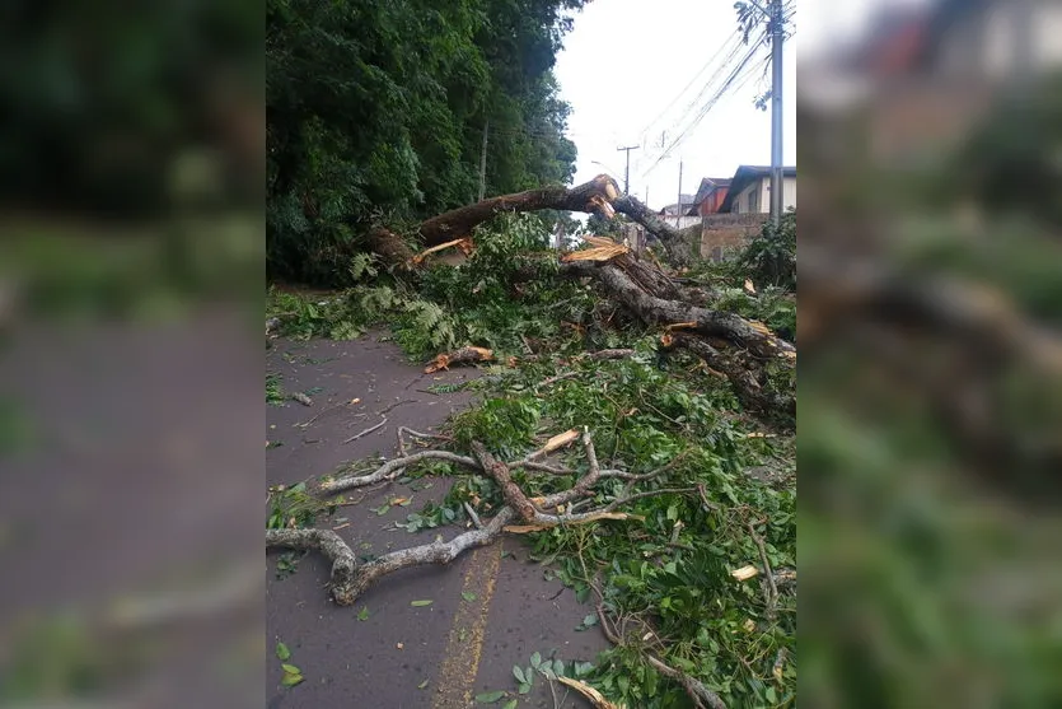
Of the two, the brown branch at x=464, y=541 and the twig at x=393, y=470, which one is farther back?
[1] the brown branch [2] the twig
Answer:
2
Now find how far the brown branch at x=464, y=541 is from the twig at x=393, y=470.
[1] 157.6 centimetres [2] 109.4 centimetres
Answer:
2
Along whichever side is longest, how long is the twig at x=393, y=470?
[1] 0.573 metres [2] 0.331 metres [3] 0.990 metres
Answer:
3
